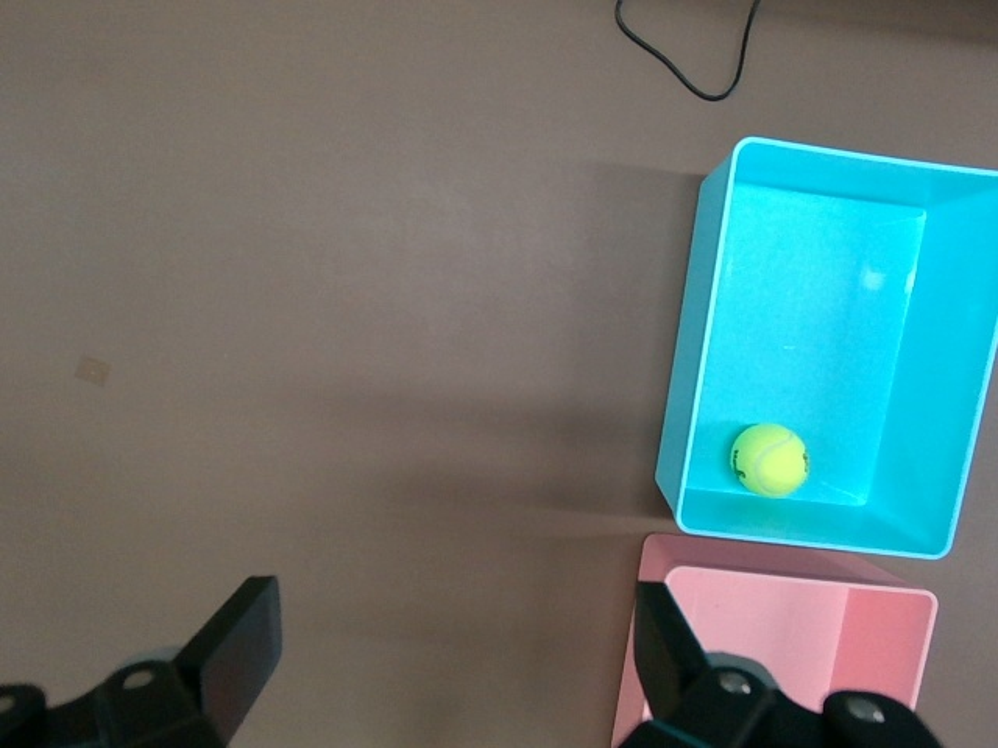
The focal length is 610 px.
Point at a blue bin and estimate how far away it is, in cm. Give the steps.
Pixel: (696, 343)
Endpoints: (806, 545), (862, 155)
Span in pixels = √((862 - 806)² + (545 - 155)²) = 394 px
Actual span ≈ 32.7 cm
Depth = focal length · actual span / span in pixels = 610 · 32.7 / 394 = 50.6 cm
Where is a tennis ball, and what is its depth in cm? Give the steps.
Pixel: (769, 460)
Endpoints: (769, 424), (769, 497)
Span in pixels = 497 - 424 = 73 px
Actual span ≈ 6.8 cm
Depth = focal length · actual span / span in pixels = 610 · 6.8 / 73 = 56.8 cm
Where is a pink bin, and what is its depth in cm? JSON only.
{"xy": [780, 622], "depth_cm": 61.9}
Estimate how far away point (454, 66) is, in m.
0.552
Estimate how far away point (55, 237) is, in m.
0.559
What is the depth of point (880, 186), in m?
0.531
